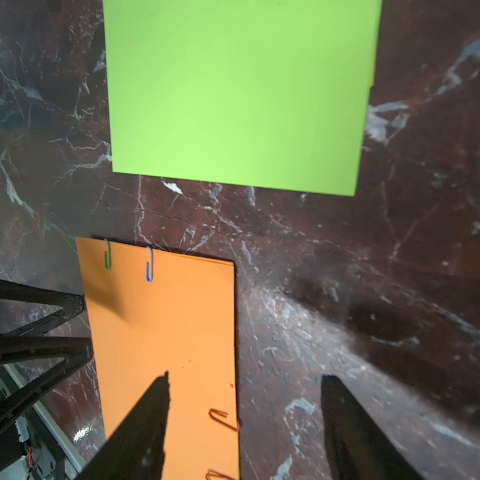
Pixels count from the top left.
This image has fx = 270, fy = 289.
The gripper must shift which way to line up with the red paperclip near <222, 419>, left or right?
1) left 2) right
1) left
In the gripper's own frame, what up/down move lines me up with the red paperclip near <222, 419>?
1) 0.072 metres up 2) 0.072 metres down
2) 0.072 metres down
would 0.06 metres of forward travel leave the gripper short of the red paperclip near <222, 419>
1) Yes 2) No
2) No
